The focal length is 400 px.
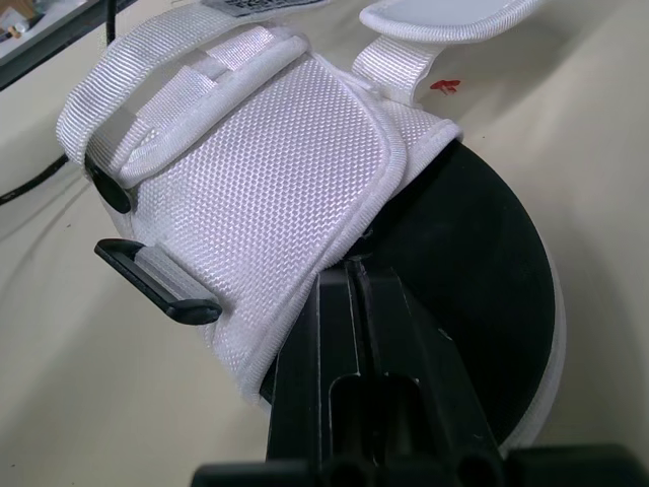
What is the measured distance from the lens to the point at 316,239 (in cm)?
9.4

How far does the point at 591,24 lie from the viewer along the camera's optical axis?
155mm

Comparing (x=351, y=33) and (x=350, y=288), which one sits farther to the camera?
(x=351, y=33)

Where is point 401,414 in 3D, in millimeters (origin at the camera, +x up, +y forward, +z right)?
(-26, 60, 11)

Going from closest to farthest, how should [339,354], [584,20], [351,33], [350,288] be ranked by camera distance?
[339,354] < [350,288] < [584,20] < [351,33]

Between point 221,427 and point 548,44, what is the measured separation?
18.2 cm

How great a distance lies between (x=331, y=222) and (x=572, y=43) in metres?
0.132

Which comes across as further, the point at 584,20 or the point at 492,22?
the point at 584,20

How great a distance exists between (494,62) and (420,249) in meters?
0.106

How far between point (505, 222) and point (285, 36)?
0.084 metres

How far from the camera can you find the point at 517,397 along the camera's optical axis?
8.3 centimetres

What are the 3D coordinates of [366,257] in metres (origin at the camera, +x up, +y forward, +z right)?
(-0.003, 0.102, 0.010)

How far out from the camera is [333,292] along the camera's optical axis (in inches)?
3.30

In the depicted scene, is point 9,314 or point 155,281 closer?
point 155,281

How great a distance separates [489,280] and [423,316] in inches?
1.14

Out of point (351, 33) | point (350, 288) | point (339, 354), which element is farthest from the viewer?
point (351, 33)

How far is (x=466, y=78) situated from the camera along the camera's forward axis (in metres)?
0.161

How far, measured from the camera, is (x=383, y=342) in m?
0.065

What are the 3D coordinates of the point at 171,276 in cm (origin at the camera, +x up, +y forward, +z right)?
(-0.7, 9.5, -3.7)

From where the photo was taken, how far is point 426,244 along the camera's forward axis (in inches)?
4.01

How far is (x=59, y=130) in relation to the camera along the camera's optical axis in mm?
116

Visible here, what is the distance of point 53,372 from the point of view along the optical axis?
0.473 feet
